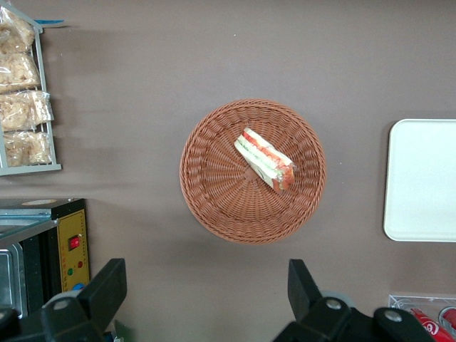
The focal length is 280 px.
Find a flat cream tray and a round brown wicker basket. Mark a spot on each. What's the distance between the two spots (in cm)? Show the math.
Flat cream tray: pixel (424, 179), depth: about 59.2 cm
Round brown wicker basket: pixel (214, 206), depth: about 59.9 cm
Gap in the image plane: about 45.6 cm
Depth gap = 59.9 - 59.2 = 0.7 cm
Distance = sqrt(gap in the image plane^2 + depth gap^2) = sqrt(45.6^2 + 0.7^2) = 45.6 cm
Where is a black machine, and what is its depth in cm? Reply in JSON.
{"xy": [68, 246], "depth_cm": 54.9}
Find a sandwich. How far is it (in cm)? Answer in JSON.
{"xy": [265, 159], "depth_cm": 49.9}
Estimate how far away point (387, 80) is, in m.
0.580
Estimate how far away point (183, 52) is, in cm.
59.0
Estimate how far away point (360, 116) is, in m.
0.589
